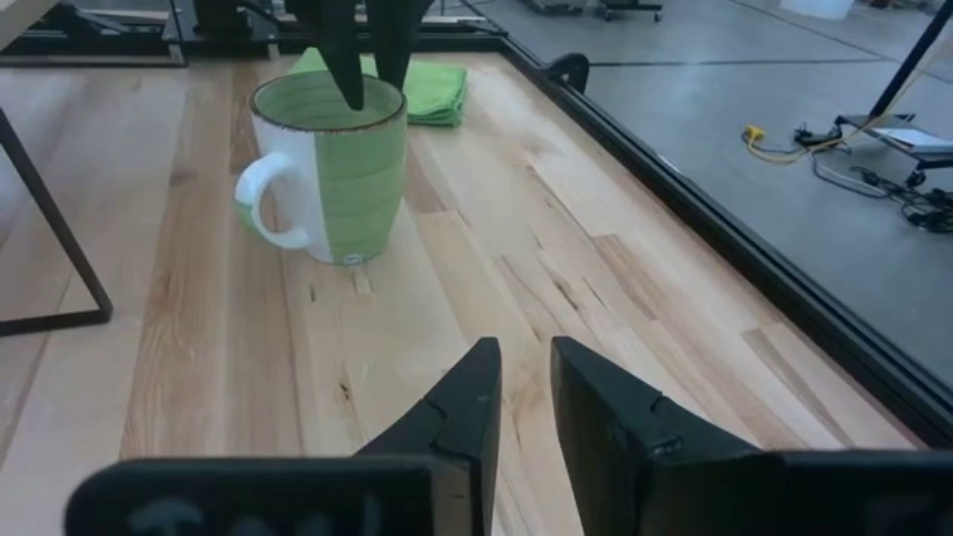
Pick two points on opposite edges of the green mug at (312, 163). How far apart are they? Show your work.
Physical span: about 8.4 cm
Opposite edges: (264, 155), (403, 178)
Apparent span = sqrt((403 - 264)^2 + (178 - 155)^2) = 141 px
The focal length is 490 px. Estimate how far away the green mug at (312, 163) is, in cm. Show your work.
Distance = focal length * physical span / apparent span = 490 * 8.4 / 141 = 29.2 cm
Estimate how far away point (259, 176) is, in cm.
25.7
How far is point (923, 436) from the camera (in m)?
0.271
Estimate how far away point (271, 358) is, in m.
0.266
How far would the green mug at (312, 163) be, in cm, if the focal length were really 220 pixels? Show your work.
Distance = focal length * physical span / apparent span = 220 * 8.4 / 141 = 13.1 cm
